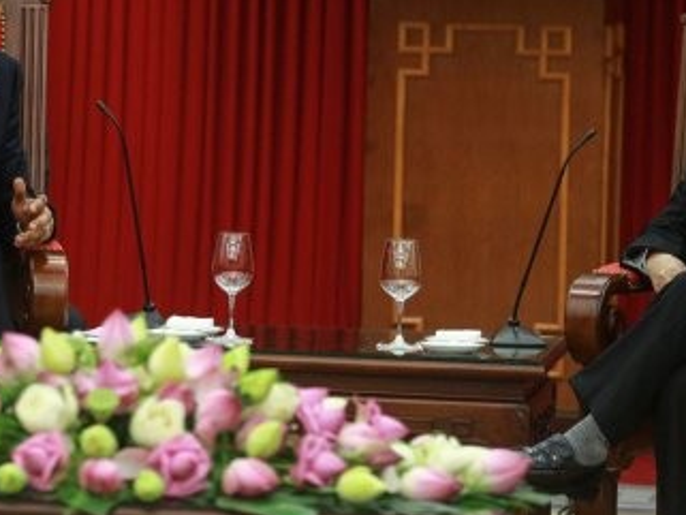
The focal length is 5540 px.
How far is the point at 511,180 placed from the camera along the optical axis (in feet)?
39.6

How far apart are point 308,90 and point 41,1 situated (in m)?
3.60

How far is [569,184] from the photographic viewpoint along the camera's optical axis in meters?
12.0

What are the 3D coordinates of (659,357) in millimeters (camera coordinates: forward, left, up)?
(9199, -525, -167)

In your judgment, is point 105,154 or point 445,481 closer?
point 445,481

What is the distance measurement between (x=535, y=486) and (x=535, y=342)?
1.91 ft

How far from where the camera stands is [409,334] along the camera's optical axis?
10.6 metres

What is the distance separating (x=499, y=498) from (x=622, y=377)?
3026 mm

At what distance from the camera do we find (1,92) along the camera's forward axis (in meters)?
10.1

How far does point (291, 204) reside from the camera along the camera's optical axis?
45.9ft

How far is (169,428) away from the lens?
19.9 ft

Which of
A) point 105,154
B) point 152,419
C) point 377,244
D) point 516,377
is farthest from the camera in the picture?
point 105,154

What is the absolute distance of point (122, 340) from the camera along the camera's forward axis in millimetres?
6280

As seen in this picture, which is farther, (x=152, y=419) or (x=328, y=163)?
(x=328, y=163)

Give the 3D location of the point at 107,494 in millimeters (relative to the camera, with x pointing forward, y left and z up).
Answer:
(6040, 256, -259)

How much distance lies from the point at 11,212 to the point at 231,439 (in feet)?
12.5

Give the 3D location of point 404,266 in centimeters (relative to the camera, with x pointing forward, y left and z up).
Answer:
(944, -11, -1)

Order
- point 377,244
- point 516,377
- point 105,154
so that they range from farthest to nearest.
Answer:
point 105,154 → point 377,244 → point 516,377

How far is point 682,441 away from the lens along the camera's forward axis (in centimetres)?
904

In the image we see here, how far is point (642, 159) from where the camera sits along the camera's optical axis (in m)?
13.6

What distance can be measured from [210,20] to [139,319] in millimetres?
7451

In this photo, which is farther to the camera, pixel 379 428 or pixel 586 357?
pixel 586 357

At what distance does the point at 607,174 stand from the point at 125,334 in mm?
5952
